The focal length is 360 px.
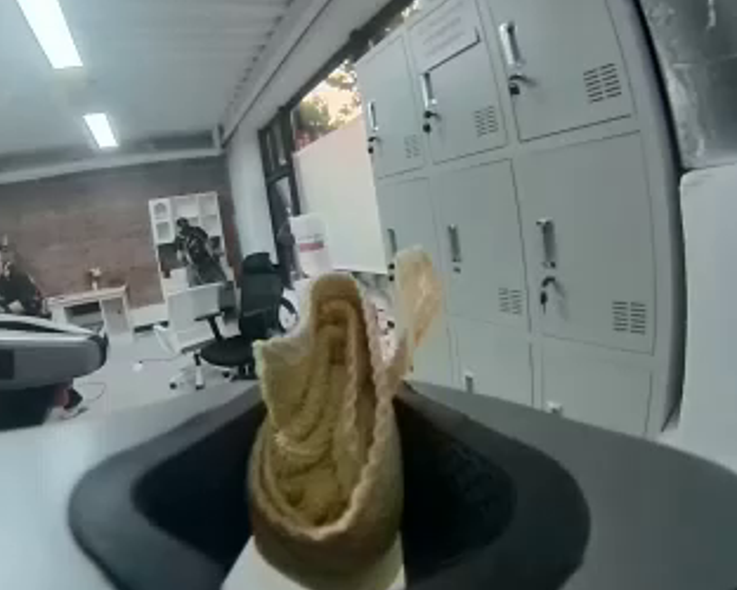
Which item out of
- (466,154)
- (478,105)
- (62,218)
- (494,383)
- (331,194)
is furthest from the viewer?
(62,218)

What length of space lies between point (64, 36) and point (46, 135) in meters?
3.122

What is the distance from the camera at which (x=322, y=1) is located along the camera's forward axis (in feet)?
5.907

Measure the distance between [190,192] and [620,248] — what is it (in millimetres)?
5310

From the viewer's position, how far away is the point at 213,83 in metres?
3.133

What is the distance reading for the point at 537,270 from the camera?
0.798 m

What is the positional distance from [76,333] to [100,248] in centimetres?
545.0

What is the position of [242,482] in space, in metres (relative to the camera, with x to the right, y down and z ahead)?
(-0.031, 0.050, 0.088)

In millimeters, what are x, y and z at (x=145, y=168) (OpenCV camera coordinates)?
(-3219, -1707, 4328)

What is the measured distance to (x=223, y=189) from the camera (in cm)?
485.8

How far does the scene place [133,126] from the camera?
3.793m

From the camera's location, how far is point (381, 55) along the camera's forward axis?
1.000 metres

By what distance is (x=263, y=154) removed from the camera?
426.9 cm

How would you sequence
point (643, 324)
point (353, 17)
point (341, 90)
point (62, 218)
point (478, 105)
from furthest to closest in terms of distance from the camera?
point (62, 218), point (341, 90), point (353, 17), point (478, 105), point (643, 324)

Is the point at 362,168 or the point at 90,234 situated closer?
the point at 362,168

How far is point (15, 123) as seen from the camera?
2567 millimetres

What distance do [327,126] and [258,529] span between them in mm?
3302

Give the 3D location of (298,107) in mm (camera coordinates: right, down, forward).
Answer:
(-718, -1944, 3325)

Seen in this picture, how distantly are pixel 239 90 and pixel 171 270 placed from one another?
2.726 meters

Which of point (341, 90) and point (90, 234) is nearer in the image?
point (341, 90)

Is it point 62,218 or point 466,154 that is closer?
point 466,154

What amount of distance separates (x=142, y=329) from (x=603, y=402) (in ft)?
18.021

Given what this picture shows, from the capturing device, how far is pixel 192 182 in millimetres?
4697
